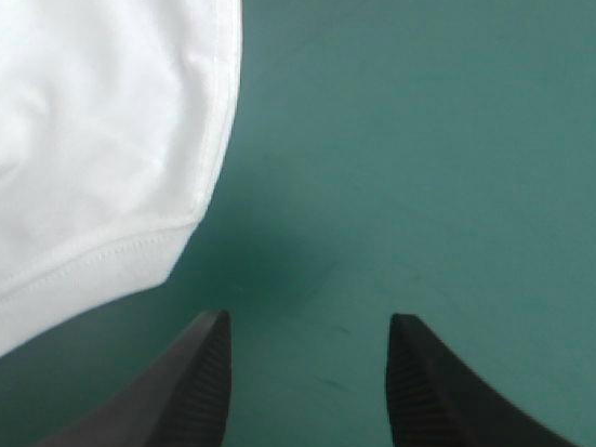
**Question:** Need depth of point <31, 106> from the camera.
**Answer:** 7.4 in

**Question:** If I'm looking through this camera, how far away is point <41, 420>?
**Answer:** 8.1 in

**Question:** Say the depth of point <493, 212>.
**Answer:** 9.1 in

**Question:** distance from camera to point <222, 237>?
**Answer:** 8.4 in

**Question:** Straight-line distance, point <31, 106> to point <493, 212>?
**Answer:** 7.3 in

